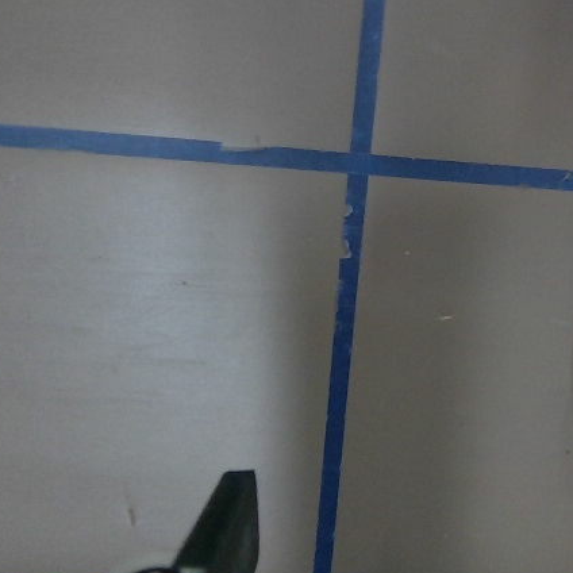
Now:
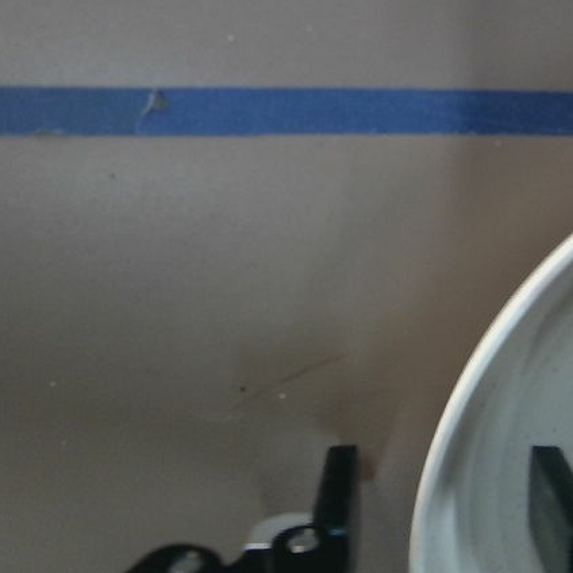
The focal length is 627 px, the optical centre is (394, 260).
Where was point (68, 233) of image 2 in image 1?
[518, 228]
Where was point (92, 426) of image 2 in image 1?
[505, 318]
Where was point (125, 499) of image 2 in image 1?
[510, 357]
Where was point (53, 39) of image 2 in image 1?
[533, 147]
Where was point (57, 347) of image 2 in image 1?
[500, 280]
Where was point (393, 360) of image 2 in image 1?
out of view
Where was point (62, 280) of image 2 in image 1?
[511, 249]
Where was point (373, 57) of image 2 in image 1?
out of view
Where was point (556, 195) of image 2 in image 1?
out of view
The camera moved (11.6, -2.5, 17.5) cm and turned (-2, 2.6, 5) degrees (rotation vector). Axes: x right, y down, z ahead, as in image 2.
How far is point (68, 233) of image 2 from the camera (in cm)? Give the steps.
In image 1: (518, 228)
Lens distortion: small
Corrected for the turn = (518, 228) rotated by (2, -2.6, -5) degrees = (485, 197)
Parallax in x = 485 - 68 = 417 px
Pixels from centre = 485 - 394 = 91 px
Depth = (focal length * move right - pixels from centre * move ahead) / parallax = (627 * 11.6 - 91 * 17.5) / 417 = (7273.2 - 1592.5) / 417 = 5680.7 / 417 = 13.6 cm
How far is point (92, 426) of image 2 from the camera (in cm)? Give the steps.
In image 1: (505, 318)
Lens distortion: small
Corrected for the turn = (505, 318) rotated by (2, -2.6, -5) degrees = (479, 287)
Parallax in x = 479 - 92 = 387 px
Pixels from centre = 479 - 394 = 85 px
Depth = (focal length * move right - pixels from centre * move ahead) / parallax = (627 * 11.6 - 85 * 17.5) / 387 = (7273.2 - 1487.5) / 387 = 5785.7 / 387 = 15.0 cm
